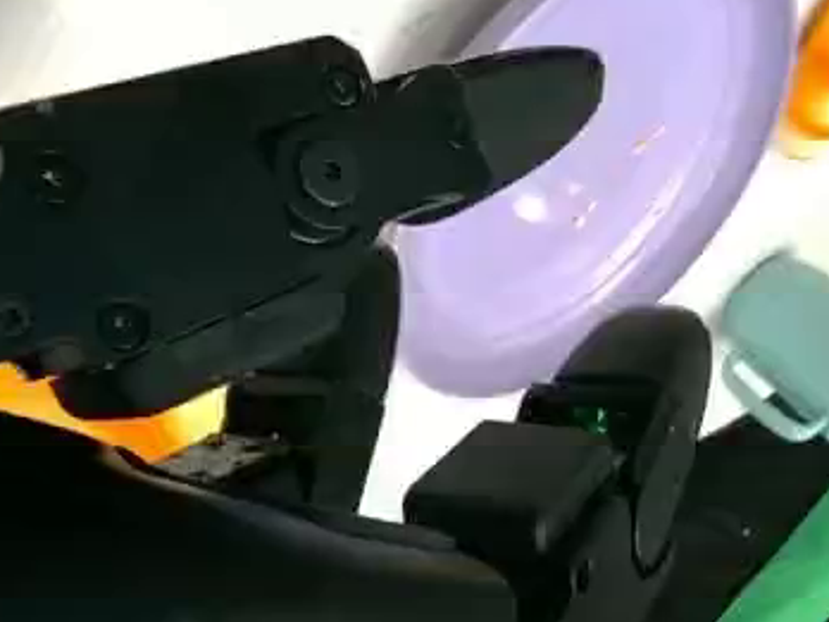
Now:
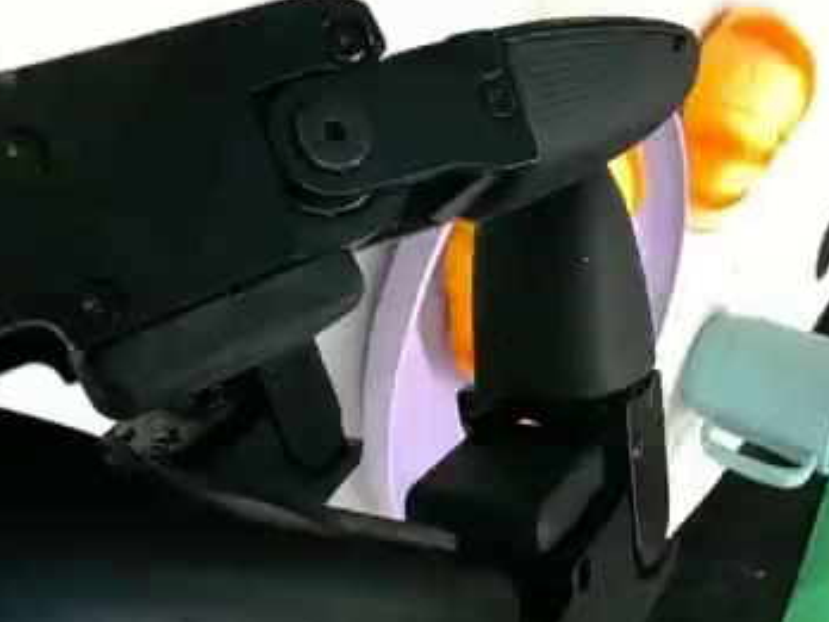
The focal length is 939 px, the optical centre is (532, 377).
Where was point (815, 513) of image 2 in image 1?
[816, 500]
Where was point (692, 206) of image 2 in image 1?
[786, 122]
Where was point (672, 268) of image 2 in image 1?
[745, 176]
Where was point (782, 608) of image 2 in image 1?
[755, 572]
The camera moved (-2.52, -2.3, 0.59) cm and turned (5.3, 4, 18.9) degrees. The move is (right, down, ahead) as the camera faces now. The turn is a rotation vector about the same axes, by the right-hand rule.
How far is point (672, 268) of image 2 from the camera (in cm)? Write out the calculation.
Same point in image 1: (745, 176)
Lens distortion: small
Without the rotation = (745, 176) rotated by (-5.3, -4, -18.9) degrees = (615, 220)
Parallax in x = 615 − 672 = -57 px
Pixels from centre = 615 − 532 = 83 px
Depth = (focal length × move right − pixels from centre × move ahead) / parallax = (939 × (-2.52) − 83 × 0.59) / (-57) = (-2366.28 − 48.97) / (-57) = -2415.25 / (-57) = 42.4 cm
